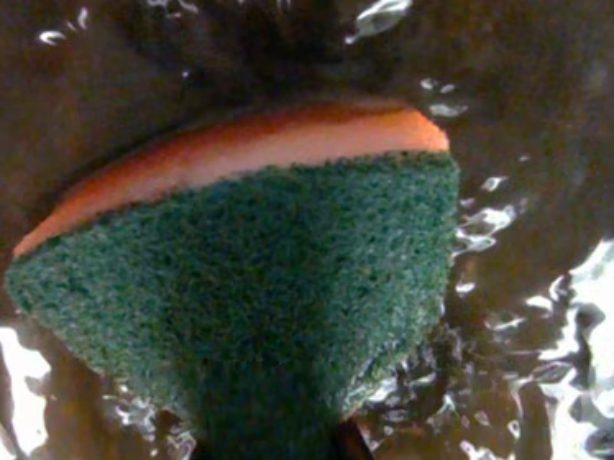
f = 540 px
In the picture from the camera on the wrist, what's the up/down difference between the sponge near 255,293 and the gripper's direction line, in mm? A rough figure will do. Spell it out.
up twenty-nine millimetres
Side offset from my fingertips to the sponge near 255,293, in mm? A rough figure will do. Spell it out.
left three millimetres
